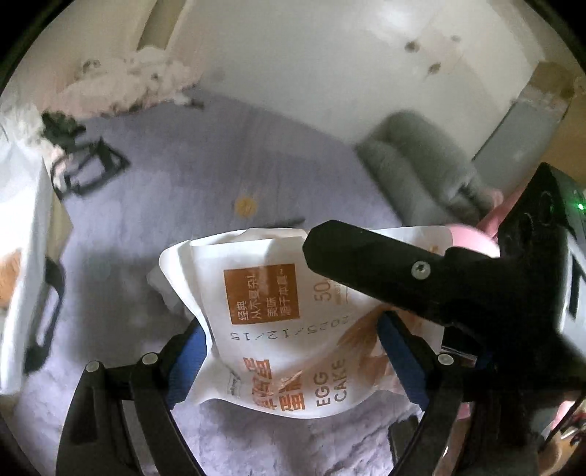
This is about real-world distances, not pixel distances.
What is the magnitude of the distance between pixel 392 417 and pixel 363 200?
24.85 inches

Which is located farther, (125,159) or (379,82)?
(379,82)

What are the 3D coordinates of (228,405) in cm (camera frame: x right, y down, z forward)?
(-8.2, 18.4, 21.2)

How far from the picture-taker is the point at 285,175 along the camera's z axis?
586 millimetres

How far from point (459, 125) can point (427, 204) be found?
0.828 metres

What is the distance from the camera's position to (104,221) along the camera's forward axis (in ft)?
0.857

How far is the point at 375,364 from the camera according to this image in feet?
0.415

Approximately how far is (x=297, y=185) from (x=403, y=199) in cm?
43.9

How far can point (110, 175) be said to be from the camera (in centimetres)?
30.5

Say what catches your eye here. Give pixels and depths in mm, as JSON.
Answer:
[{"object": "white egg cake bag", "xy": [293, 304], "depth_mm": 117}]

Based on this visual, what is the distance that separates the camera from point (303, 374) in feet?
0.404

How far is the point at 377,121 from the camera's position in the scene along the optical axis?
3.313 feet

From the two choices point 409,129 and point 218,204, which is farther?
point 409,129

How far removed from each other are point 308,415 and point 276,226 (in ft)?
1.185

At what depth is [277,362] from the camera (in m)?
0.121

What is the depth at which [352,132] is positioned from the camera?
1.071 m

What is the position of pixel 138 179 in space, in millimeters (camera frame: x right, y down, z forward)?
(-307, -136, 339)

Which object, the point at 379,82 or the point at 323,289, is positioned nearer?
the point at 323,289
